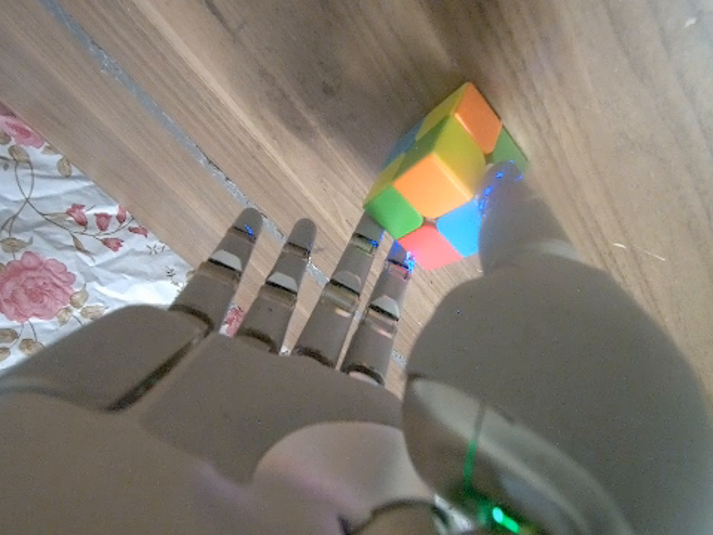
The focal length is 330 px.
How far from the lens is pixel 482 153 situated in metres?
0.133

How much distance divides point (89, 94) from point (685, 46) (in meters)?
0.389

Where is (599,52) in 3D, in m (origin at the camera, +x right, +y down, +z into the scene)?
(0.087, -0.071, 0.128)

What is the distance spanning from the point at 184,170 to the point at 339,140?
0.594ft

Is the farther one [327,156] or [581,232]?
[327,156]

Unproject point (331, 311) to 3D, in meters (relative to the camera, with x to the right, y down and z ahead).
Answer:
(-0.009, 0.015, 0.123)

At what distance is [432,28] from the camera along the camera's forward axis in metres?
0.143

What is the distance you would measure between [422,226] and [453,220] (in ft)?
0.045

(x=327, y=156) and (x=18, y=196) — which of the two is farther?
(x=18, y=196)

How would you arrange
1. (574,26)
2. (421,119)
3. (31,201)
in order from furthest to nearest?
(31,201) → (421,119) → (574,26)

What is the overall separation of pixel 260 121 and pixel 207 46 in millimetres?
47

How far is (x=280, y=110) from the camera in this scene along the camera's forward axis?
20.8cm

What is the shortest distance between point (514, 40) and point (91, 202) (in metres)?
0.517

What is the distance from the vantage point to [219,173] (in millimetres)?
285

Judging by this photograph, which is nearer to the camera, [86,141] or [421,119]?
[421,119]

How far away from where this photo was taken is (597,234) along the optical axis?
17.7cm

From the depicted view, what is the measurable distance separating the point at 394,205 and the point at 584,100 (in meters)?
0.083

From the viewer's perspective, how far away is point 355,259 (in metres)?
0.141

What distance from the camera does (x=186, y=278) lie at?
49.7 centimetres

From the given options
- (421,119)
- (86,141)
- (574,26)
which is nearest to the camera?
(574,26)

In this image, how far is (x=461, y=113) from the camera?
13.2 centimetres

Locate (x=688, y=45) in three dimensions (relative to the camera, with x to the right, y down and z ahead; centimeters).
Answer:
(10.8, -6.7, 11.7)

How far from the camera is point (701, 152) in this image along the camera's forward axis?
0.448 ft
